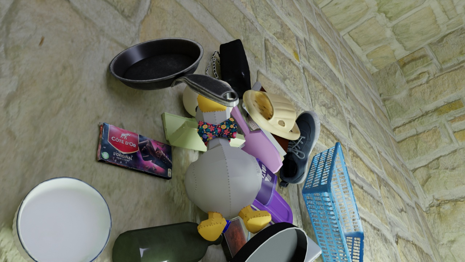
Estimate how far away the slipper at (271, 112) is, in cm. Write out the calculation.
Opposite edges: (243, 105), (297, 126)
Actual size parallel to the image plane ≈ 14.9 cm
Size in the image = √((297 − 243)² + (126 − 105)²) = 58 px
Focal length ≈ 330 px
Distance = focal length × actual size / size in the image = 330 × 14.9 / 58 = 84.8 cm
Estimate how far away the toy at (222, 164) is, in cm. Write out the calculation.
Opposite edges: (199, 94), (228, 225)
Actual size parallel to the image plane ≈ 24.9 cm
Size in the image = √((228 − 199)² + (225 − 94)²) = 134 px
Distance = focal length × actual size / size in the image = 330 × 24.9 / 134 = 61.3 cm
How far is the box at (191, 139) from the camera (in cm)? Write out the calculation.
Opposite edges: (163, 128), (244, 144)
Actual size parallel to the image plane ≈ 18.7 cm
Size in the image = √((244 − 163)² + (144 − 128)²) = 83 px
Distance = focal length × actual size / size in the image = 330 × 18.7 / 83 = 74.3 cm
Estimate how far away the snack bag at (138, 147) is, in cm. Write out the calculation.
Opposite edges: (98, 141), (171, 160)
Actual size parallel to the image plane ≈ 14.0 cm
Size in the image = √((171 − 98)² + (160 − 141)²) = 75 px
Distance = focal length × actual size / size in the image = 330 × 14.0 / 75 = 61.6 cm
